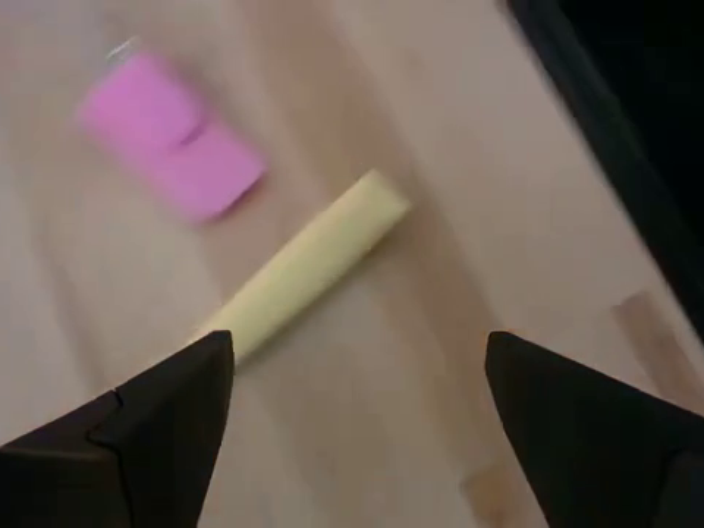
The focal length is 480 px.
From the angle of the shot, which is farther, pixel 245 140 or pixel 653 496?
pixel 245 140

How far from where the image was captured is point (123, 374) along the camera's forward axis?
138 millimetres

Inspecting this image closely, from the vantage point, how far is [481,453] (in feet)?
0.494

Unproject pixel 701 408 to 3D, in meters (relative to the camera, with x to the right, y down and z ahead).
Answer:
(0.116, 0.048, 0.165)

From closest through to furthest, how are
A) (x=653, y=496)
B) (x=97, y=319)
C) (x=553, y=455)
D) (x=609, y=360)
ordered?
1. (x=653, y=496)
2. (x=553, y=455)
3. (x=97, y=319)
4. (x=609, y=360)

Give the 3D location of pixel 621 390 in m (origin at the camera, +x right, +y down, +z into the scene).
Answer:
(0.043, 0.020, 0.078)

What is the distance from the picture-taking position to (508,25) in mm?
186

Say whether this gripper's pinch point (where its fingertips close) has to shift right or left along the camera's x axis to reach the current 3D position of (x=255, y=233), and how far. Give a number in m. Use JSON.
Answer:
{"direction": "left", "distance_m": 0.034}

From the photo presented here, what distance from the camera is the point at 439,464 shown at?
0.148m

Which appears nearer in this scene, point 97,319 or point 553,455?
point 553,455

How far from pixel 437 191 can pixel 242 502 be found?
117 mm

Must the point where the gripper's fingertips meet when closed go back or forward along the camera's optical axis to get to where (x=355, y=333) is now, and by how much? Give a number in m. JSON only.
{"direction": "forward", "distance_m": 0.042}

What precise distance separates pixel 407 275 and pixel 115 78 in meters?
0.117

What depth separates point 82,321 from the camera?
0.458 feet

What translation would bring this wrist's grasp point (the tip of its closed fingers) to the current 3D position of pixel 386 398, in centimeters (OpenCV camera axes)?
(0.8, 2.2, 4.0)

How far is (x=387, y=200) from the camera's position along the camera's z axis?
0.507ft

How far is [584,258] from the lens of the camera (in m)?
0.170

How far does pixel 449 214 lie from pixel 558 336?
0.054 m

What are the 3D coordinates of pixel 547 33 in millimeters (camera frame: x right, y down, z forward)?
(75, -89, 188)

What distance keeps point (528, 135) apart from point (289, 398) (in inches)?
4.92

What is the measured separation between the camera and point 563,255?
0.554 ft

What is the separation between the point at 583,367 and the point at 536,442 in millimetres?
16

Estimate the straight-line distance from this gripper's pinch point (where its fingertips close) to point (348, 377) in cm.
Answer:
4.2

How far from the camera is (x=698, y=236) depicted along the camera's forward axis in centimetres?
17.8

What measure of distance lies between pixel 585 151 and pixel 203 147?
0.136 m

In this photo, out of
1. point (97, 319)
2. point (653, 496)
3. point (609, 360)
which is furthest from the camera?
point (609, 360)
